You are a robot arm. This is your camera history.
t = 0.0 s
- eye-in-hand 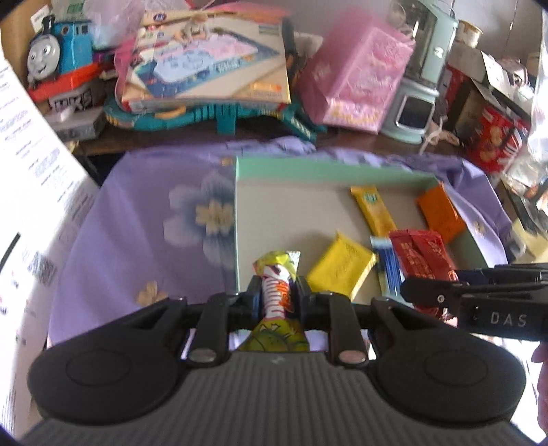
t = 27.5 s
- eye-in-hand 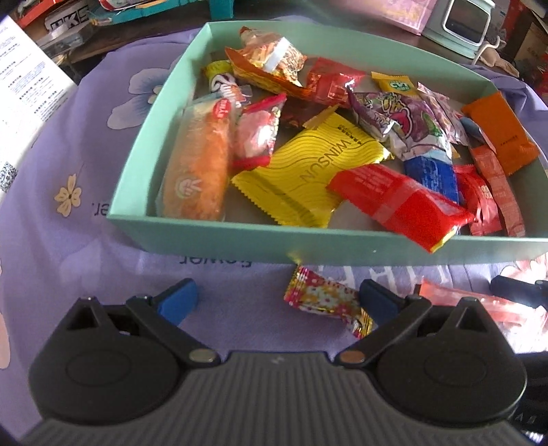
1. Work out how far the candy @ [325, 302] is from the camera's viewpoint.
0.14 meters or so.
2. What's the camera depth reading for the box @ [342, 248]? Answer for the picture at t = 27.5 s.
About 0.13 meters from the camera.
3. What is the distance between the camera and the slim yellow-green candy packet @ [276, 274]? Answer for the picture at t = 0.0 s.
It's about 0.14 meters away.
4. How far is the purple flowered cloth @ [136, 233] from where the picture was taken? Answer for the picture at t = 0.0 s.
Its depth is about 0.31 meters.
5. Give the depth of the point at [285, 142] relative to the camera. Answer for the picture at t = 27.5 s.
Maybe 0.19 meters.
